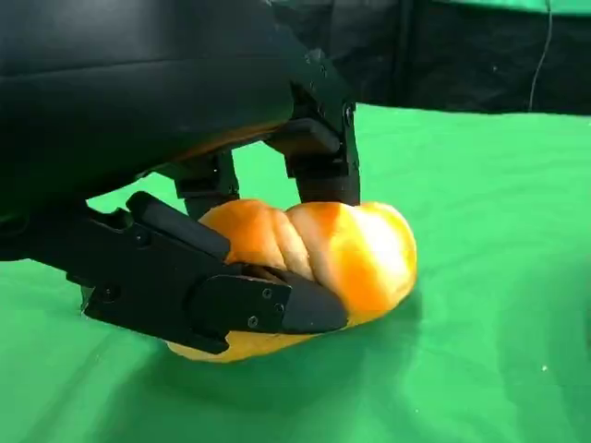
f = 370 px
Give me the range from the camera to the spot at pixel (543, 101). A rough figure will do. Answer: about 27 inches
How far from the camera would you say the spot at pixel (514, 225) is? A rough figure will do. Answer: about 9 inches
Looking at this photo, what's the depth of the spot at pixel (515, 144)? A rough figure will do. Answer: about 13 inches
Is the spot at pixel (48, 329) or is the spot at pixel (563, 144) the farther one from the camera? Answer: the spot at pixel (563, 144)
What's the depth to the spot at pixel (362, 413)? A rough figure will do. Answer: about 5 inches
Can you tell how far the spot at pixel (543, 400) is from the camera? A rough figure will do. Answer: about 5 inches
